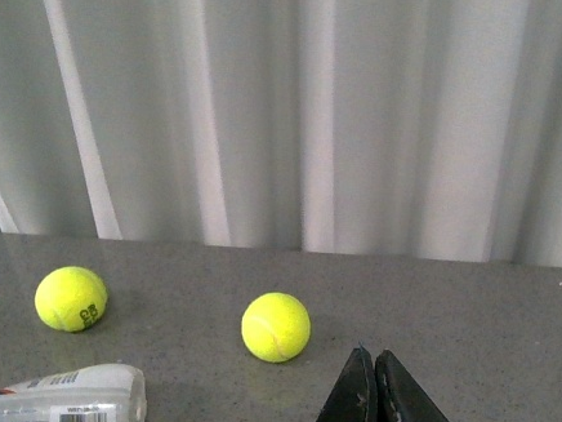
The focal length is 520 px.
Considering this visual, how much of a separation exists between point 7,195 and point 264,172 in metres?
0.358

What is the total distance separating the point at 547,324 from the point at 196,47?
0.503 metres

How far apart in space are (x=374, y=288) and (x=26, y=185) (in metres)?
0.499

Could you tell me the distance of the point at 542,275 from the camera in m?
0.640

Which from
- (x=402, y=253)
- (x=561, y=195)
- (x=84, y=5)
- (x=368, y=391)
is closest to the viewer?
(x=368, y=391)

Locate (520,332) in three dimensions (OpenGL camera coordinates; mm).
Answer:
(263, -133, -537)

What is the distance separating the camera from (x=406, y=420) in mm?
74

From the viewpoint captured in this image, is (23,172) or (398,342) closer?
(398,342)

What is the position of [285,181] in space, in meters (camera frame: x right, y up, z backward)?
(0.007, 0.040, -0.706)

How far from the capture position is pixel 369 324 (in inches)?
22.04

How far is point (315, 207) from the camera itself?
2.245 feet

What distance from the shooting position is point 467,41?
0.560m

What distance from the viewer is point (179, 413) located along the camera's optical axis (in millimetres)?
452

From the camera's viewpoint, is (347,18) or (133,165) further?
(133,165)

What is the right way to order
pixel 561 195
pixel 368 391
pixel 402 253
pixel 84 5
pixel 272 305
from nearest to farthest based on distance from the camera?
pixel 368 391 < pixel 272 305 < pixel 84 5 < pixel 561 195 < pixel 402 253

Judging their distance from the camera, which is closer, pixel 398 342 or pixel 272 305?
pixel 272 305

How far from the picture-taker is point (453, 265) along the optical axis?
66.9 cm

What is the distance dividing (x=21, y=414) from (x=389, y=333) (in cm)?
35.1

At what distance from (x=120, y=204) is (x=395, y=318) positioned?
0.398 m

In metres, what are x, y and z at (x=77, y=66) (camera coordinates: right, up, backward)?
(-0.231, 0.164, -0.615)

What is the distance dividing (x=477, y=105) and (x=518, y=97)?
47 mm

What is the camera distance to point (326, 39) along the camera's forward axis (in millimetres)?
570

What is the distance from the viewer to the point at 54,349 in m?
0.543
